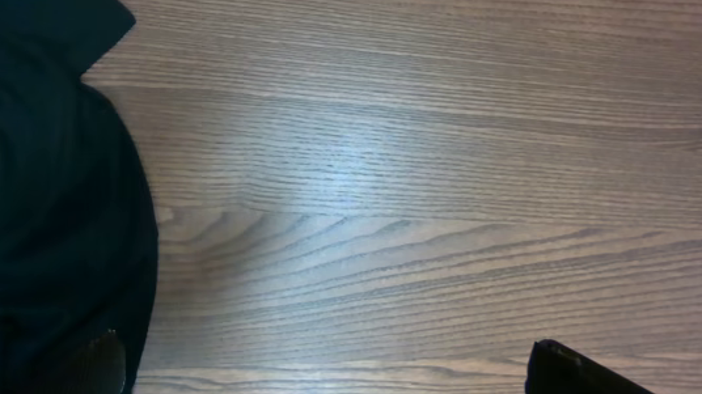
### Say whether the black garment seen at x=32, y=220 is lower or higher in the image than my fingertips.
Higher

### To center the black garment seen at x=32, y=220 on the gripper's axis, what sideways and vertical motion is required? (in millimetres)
Left by 202 millimetres and down by 64 millimetres

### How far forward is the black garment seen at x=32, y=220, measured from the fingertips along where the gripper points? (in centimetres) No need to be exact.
18 centimetres

